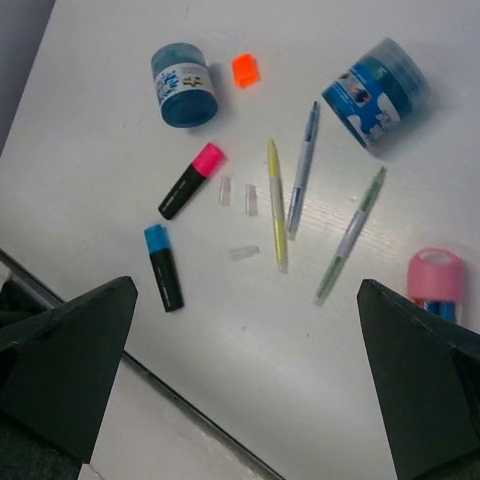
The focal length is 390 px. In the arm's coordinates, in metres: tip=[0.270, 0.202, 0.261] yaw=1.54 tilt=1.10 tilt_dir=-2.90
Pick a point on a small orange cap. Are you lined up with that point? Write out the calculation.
Small orange cap: pixel (245, 69)
Spot straight below the gripper: (378, 296)
Gap right in the picture: about -0.134 m
Gap up in the picture: about 0.255 m
Picture right, in the arm's axes = (cos(yaw), sin(yaw)) = (cos(1.54), sin(1.54)) = (0.031, 1.000)
Picture up, in the arm's axes = (-sin(yaw), cos(yaw)) = (-1.000, 0.031)
Move = gap right * picture right + gap up * picture up = -0.134 * (0.031, 1.000) + 0.255 * (-1.000, 0.031) = (-0.259, -0.126) m
New position = tip + move = (0.270, 0.202) + (-0.259, -0.126) = (0.011, 0.076) m
Length of the move = sqrt((-0.259)^2 + (-0.126)^2) = 0.288 m
Lined up (within 0.02 m)? 0.288 >= 0.02, so no
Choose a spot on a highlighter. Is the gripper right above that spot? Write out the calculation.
Highlighter: pixel (209, 159)
Spot straight below the gripper: (378, 296)
Gap right in the picture: about -0.178 m
Gap up in the picture: about 0.154 m
Picture right, in the arm's axes = (cos(yaw), sin(yaw)) = (cos(1.54), sin(1.54)) = (0.031, 1.000)
Picture up, in the arm's axes = (-sin(yaw), cos(yaw)) = (-1.000, 0.031)
Move = gap right * picture right + gap up * picture up = -0.178 * (0.031, 1.000) + 0.154 * (-1.000, 0.031) = (-0.160, -0.173) m
New position = tip + move = (0.270, 0.202) + (-0.160, -0.173) = (0.110, 0.029) m
Length of the move = sqrt((-0.160)^2 + (-0.173)^2) = 0.236 m
Lined up (within 0.02 m)? 0.236 >= 0.02, so no
